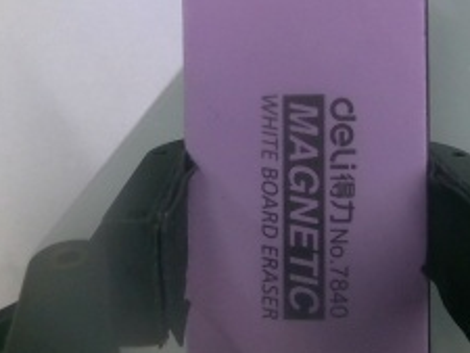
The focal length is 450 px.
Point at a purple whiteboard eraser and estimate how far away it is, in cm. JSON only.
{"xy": [303, 9], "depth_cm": 8.3}
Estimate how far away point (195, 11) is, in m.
0.086
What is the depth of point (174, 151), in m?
0.087
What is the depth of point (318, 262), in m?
0.080
